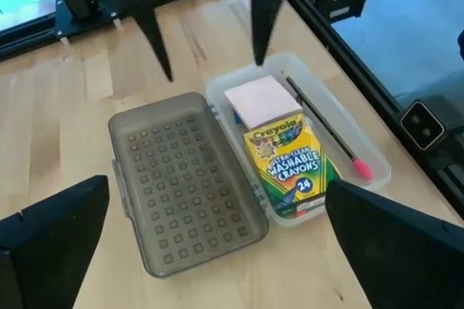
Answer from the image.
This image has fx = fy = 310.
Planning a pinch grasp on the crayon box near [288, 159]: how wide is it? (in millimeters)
71
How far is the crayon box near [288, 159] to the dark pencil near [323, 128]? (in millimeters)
103
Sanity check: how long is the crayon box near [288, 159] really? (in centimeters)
10.7
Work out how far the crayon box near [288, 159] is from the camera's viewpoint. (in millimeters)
324
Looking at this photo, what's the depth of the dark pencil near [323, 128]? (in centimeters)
39.3
